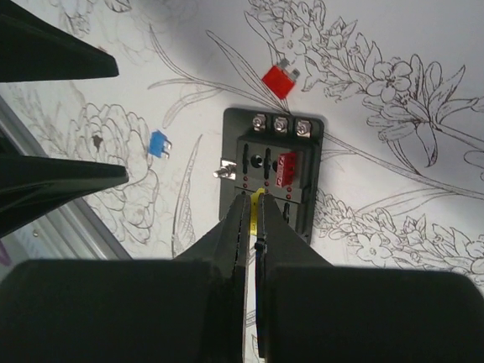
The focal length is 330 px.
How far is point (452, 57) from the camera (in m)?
0.155
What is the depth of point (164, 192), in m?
0.278
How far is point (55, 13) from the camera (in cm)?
31.0
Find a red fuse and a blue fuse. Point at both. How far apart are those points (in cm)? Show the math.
Red fuse: at (286, 159), depth ≈ 18.2 cm
Blue fuse: at (158, 148), depth ≈ 26.8 cm
Difference across the image ≈ 9.7 cm
Depth difference = 26.8 - 18.2 = 8.6 cm
Total distance = √(difference across the image² + depth difference²) = √(9.7² + 8.6²) = 13.0 cm
